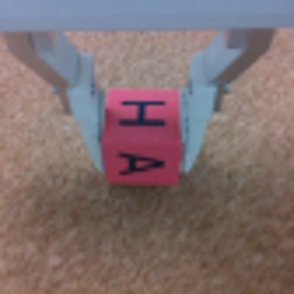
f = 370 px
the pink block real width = 0.03m
